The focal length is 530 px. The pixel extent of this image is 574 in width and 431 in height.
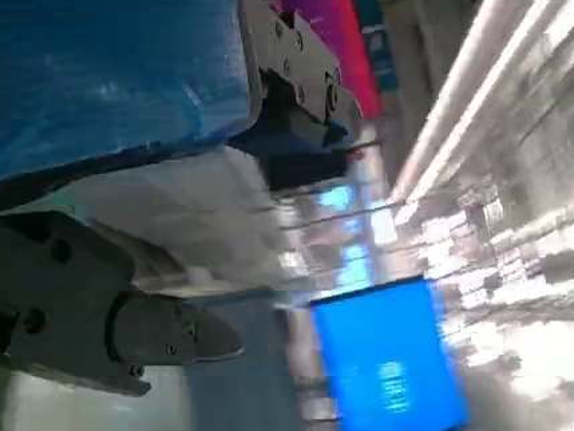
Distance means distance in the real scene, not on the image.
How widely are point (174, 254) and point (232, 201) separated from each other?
1.381m

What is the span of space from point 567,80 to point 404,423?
9.310 ft

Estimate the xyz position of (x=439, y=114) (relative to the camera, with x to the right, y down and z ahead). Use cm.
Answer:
(131.9, -87.0, 466.6)

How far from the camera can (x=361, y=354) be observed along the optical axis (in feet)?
4.726

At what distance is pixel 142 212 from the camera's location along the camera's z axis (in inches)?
97.93

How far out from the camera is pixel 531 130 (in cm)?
394.5

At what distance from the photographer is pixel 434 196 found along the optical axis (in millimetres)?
5068

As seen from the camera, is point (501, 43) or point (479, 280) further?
point (479, 280)

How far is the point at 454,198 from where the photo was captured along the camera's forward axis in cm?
508.6

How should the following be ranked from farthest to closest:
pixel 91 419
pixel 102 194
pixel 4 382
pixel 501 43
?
pixel 501 43 → pixel 102 194 → pixel 91 419 → pixel 4 382

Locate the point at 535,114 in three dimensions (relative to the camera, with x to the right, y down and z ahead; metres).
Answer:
(1.771, -0.715, 3.848)

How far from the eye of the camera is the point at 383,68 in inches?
194.58

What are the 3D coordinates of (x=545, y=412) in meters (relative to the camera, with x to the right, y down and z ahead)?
(2.124, 1.624, 4.271)

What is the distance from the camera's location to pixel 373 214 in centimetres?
506.5

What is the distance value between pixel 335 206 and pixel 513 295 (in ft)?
5.709

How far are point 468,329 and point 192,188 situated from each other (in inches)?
148.70

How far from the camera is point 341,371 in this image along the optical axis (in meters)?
1.439

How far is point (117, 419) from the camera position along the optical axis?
432mm

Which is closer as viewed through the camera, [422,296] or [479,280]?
[422,296]

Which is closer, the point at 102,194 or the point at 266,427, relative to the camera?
the point at 266,427

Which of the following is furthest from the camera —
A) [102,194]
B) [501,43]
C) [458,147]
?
[458,147]

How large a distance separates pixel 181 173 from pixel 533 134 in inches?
116.06

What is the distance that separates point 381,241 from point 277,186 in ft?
9.007
